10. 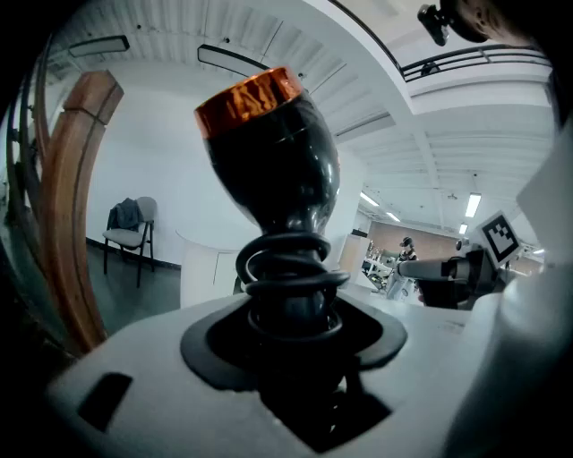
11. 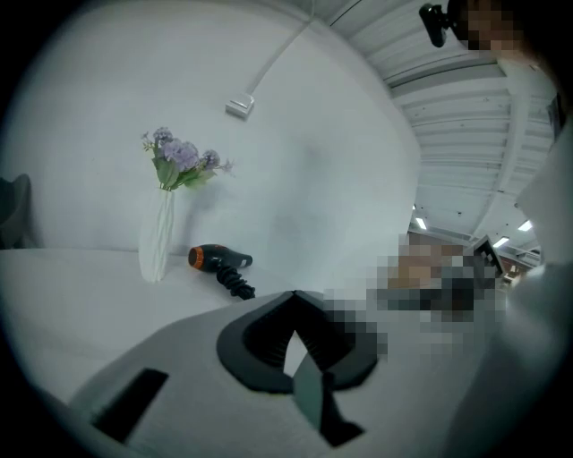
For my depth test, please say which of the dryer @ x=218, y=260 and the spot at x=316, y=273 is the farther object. The spot at x=316, y=273 is deeper.
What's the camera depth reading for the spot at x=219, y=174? About 0.43 m.
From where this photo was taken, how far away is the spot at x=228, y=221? I'd say 0.48 m.
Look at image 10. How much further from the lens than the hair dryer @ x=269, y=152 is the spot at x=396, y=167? The spot at x=396, y=167 sits 2.04 m further back.
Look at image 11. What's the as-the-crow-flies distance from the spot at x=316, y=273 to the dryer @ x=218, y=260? Looks like 0.57 m.
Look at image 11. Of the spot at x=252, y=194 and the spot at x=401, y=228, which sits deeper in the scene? The spot at x=401, y=228 is more distant.
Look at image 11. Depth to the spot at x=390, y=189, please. Its depth is about 0.97 m.
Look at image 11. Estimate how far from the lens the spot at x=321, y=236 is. It's 0.71 m away.
